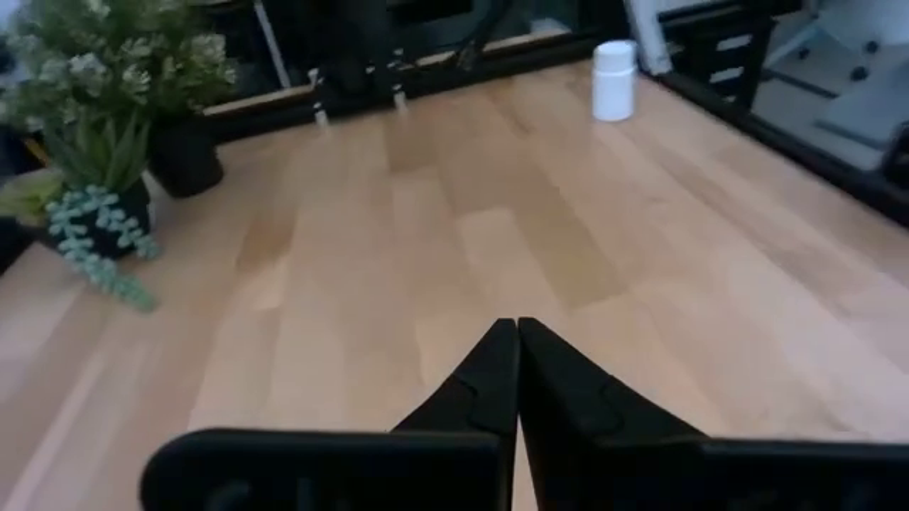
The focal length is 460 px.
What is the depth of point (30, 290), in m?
0.407
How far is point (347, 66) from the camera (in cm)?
59.4
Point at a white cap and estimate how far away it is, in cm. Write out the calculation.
Pixel: (614, 56)
Opposite edges: (594, 56), (635, 56)
Size in the image = 635 - 594 = 41 px
True size ~ 3.9 cm
Distance = focal length * true size / size in the image = 460 * 3.9 / 41 = 43.8 cm
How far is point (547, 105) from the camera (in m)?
0.545
